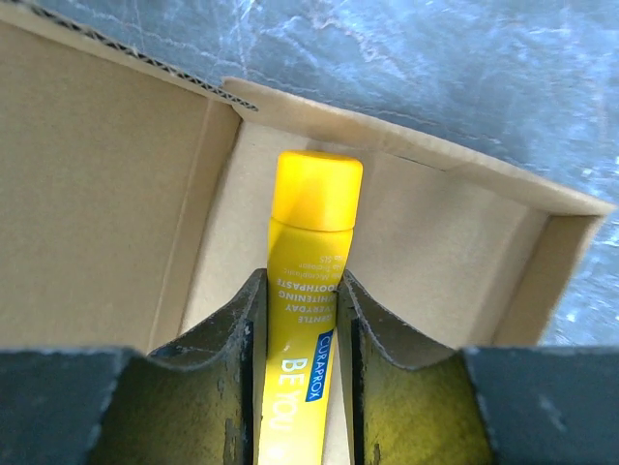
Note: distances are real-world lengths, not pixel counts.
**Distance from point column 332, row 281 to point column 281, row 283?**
1.8 cm

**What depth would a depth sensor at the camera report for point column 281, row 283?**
13.3 cm

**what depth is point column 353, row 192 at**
12.8 cm

